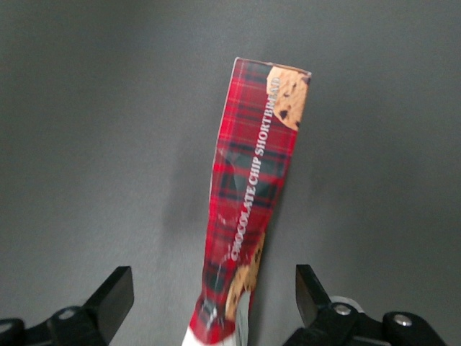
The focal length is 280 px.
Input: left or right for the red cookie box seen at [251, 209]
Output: It's right for the red cookie box seen at [251, 209].
